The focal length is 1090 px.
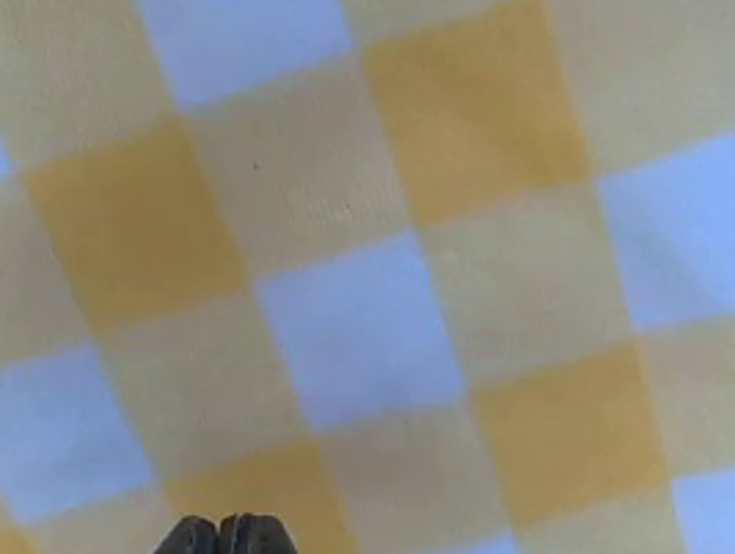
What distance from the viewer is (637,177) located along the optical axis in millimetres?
156

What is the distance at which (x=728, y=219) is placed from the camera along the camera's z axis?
0.158 meters

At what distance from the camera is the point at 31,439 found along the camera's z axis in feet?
0.546

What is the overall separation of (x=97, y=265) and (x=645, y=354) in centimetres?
8.2

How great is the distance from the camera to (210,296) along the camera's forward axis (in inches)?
6.28

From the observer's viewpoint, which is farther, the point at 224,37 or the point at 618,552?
the point at 618,552

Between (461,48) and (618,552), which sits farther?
(618,552)

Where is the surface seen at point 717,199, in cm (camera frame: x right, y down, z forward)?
(4.8, -1.0, 15.7)

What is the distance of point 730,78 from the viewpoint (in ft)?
0.498

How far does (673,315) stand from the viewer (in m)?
0.163

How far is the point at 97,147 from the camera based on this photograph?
0.498 ft

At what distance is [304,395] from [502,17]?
61 millimetres

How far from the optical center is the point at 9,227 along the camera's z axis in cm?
15.5

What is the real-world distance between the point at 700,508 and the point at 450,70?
0.263 ft

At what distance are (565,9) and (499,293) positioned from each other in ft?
0.129

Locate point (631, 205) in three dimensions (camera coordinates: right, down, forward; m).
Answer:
(0.037, -0.010, 0.157)

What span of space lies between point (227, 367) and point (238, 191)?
0.027m

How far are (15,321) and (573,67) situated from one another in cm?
8.7

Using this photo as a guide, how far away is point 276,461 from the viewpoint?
16.9 centimetres

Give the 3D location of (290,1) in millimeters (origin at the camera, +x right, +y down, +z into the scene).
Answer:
(-10, -36, 147)
